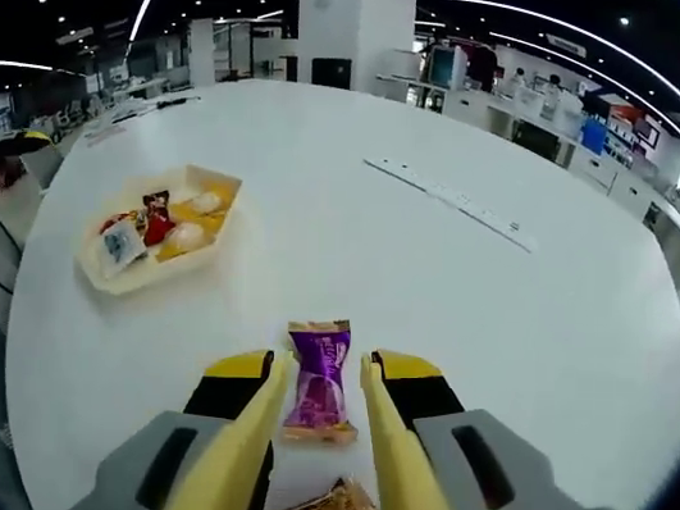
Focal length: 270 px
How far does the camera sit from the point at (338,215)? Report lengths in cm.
30.4 cm
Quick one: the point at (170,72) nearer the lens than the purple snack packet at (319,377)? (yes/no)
No
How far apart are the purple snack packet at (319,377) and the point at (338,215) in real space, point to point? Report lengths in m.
0.196 m
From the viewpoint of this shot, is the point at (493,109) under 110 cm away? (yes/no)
No
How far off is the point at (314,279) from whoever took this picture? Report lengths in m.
0.230 m
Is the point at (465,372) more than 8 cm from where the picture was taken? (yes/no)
Yes
